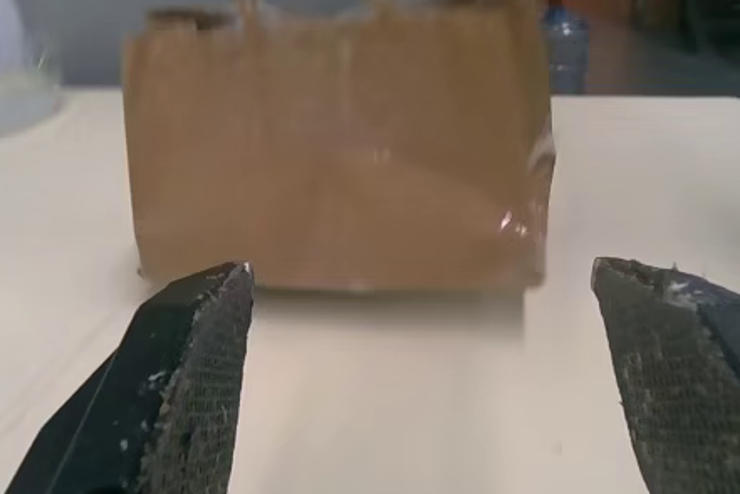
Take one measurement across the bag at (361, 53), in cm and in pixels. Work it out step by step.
Real span ≈ 19.9 cm
Edge pixels: (125, 51), (546, 56)
Span in the image = sqrt((546 - 125)^2 + (56 - 51)^2) = 421 px
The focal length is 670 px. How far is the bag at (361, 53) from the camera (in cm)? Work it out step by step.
Distance = focal length * real span / span in the image = 670 * 19.9 / 421 = 31.7 cm
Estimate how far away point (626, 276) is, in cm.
9.2
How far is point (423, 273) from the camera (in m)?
0.309
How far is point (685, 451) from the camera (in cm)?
7.5
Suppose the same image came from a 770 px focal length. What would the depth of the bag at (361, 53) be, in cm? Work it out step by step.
Distance = focal length * real span / span in the image = 770 * 19.9 / 421 = 36.4 cm
